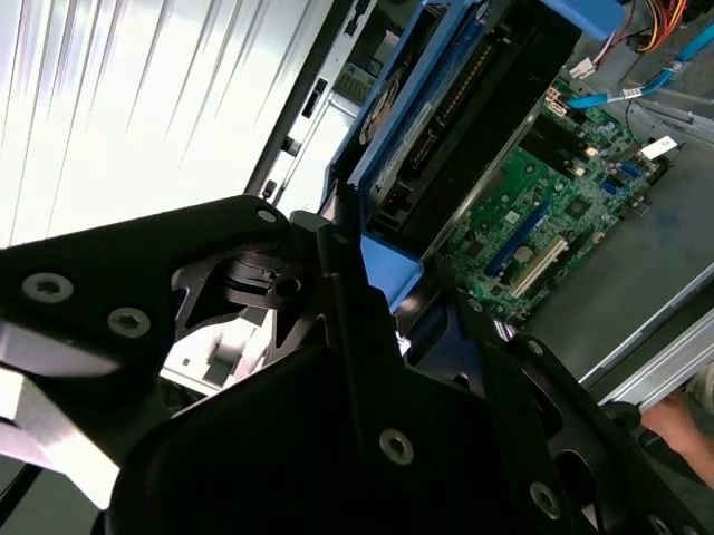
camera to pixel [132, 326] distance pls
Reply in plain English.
The z-distance from the camera to pixel [132, 326] is 67 mm.

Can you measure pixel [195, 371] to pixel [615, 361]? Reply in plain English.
As the crow flies, pixel [195, 371] to pixel [615, 361] is 526 mm.

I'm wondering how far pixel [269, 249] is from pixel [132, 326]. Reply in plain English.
Straight-line distance, pixel [132, 326] to pixel [269, 249]: 42 mm.

